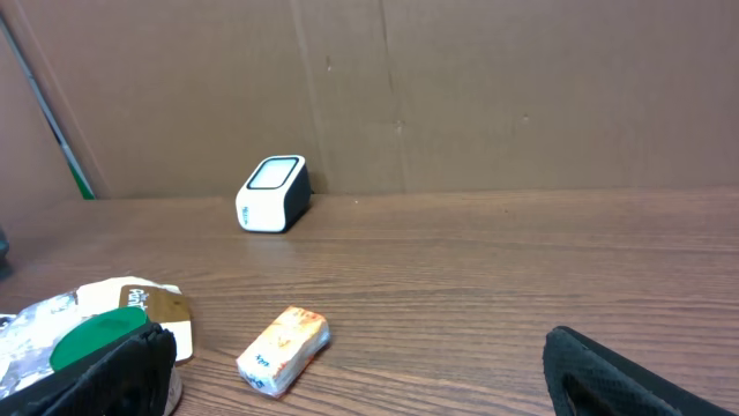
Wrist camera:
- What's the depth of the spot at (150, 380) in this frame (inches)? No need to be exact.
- 3 in
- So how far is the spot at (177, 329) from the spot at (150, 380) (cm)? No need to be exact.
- 34 cm
